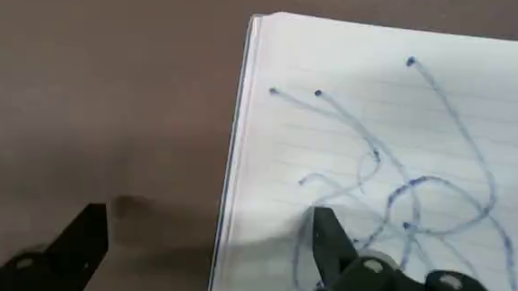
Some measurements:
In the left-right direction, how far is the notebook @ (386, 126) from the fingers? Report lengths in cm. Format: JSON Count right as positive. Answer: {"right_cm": 7.2}
